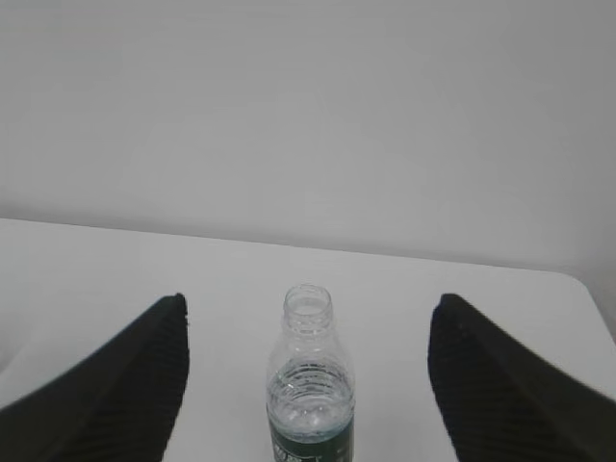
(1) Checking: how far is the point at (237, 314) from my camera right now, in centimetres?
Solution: 51.0 cm.
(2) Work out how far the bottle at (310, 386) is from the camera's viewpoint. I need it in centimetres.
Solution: 29.8 cm.
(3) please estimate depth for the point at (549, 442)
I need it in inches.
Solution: 2.6 in.
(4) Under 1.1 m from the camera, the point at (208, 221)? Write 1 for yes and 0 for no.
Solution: 1
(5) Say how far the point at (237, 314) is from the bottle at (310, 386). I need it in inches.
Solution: 8.9 in.
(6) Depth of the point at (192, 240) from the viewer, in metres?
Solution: 0.624 m.
